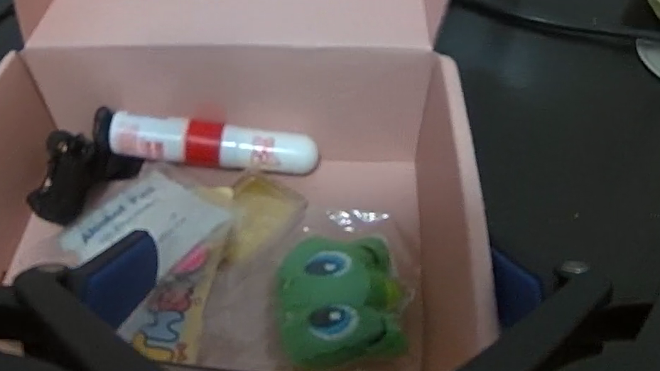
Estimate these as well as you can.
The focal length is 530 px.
Teleop here, how wide is the green frog toy near (341, 298) so I can set the jaws?
[A] 1.6 inches
[B] 4.5 inches
[C] 2.7 inches
[D] 1.0 inches
Answer:
[A] 1.6 inches
